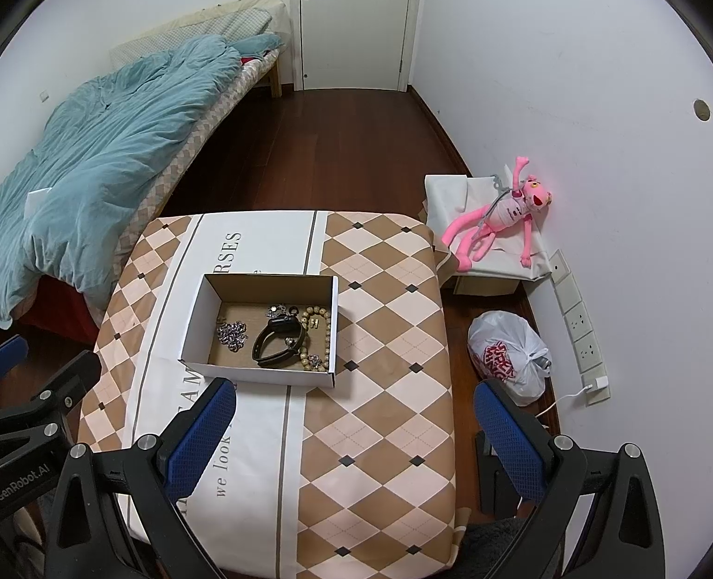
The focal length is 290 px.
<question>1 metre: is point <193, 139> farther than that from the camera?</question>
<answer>No</answer>
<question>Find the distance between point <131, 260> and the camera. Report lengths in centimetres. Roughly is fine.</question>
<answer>Approximately 43 centimetres</answer>
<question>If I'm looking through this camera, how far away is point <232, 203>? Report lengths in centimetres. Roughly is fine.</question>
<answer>Approximately 116 centimetres</answer>
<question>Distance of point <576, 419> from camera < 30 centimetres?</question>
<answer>No</answer>
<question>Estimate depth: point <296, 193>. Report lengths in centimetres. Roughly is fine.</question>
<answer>Approximately 120 centimetres</answer>
